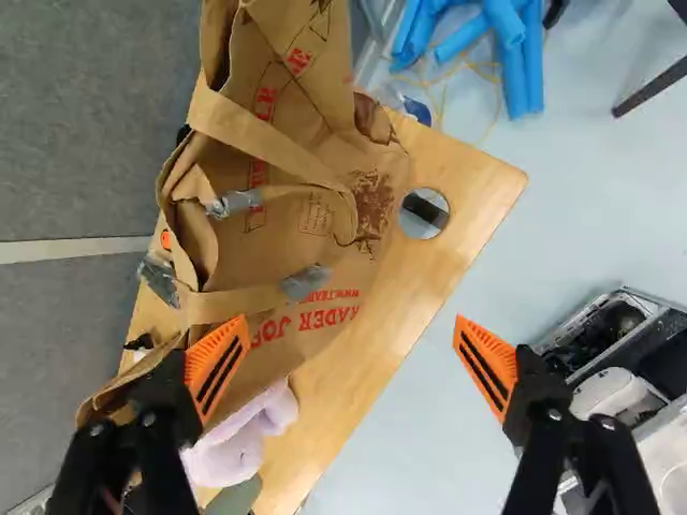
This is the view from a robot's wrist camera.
Now determine: pixel (120, 426) or pixel (579, 178), which is farther from the camera? -> Pixel (579, 178).
nearer the camera? the wooden worktop at (472, 204) or pixel (189, 192) -> Pixel (189, 192).
Which is more close to camera, pixel (492, 313) or pixel (205, 187)? -> Pixel (205, 187).
Could you tell me how far apart pixel (617, 271) and the brown paper bag at (268, 349) really are? -> Roughly 1.19 m.
At which pixel can you see any handles, and how far away, in m? -> (268, 147), 0.16 m
